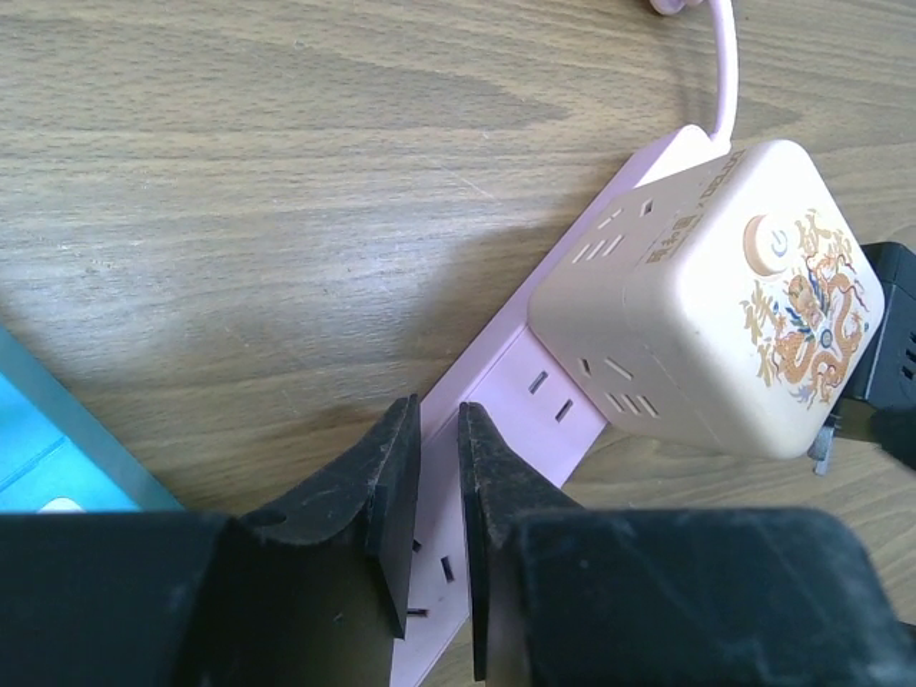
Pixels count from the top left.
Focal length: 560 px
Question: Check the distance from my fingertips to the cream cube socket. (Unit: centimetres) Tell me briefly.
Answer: The cream cube socket is 7.3 cm away.

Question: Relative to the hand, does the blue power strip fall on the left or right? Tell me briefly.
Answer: Confirmed: left.

